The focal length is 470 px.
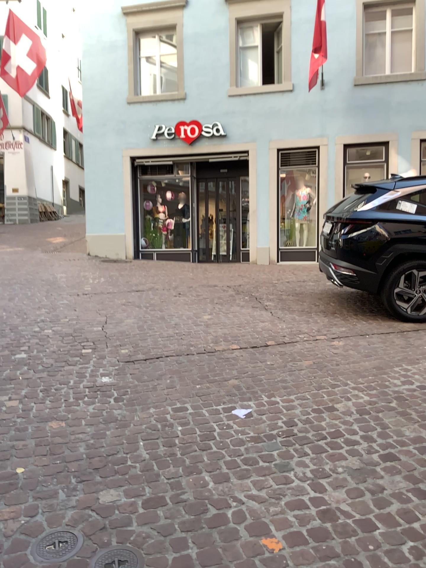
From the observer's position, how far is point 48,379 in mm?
3658

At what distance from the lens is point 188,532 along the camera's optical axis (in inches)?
78.4

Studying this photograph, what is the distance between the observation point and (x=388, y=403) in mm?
3191

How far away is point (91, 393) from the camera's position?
3424mm

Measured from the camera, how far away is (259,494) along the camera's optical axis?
225cm

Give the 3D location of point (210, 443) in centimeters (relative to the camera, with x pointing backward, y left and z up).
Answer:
(-271, 2, -93)

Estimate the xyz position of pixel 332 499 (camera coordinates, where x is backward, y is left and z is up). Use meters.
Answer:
(-2.22, -0.56, -1.02)

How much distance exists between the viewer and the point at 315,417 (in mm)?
3027

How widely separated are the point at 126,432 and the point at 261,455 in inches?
32.6

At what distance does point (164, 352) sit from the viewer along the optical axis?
4281 millimetres

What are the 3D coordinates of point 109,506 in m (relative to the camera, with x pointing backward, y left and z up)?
(-2.17, 0.48, -1.03)

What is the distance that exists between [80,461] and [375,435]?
1.70 metres

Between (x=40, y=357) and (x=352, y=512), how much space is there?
2.96 metres

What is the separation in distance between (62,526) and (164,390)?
1.49 metres

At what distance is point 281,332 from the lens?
488cm

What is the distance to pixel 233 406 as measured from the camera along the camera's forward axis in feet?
10.5
